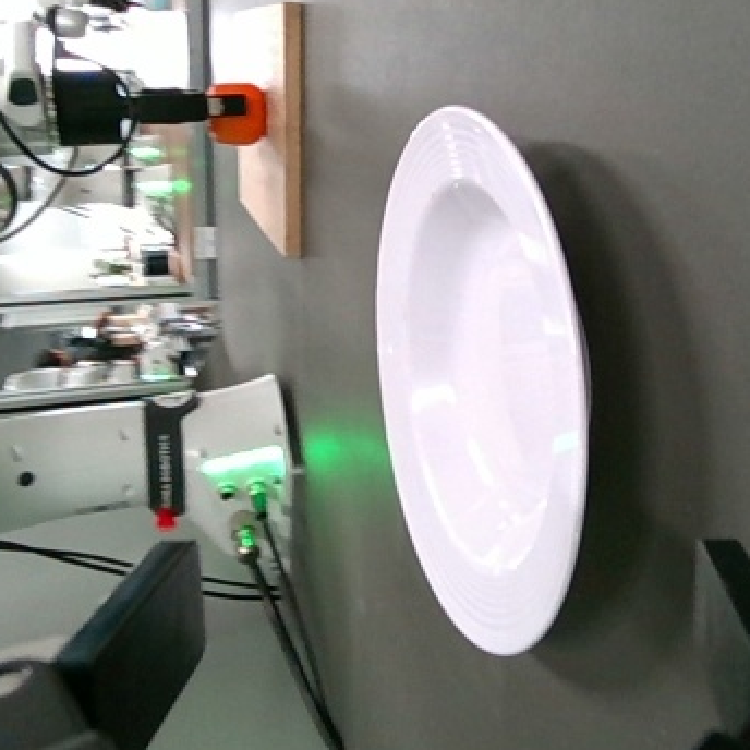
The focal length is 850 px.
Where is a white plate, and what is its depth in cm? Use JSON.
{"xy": [478, 339], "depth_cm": 39.0}
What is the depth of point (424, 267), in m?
0.41
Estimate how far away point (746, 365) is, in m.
0.23
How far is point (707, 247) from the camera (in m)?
0.25
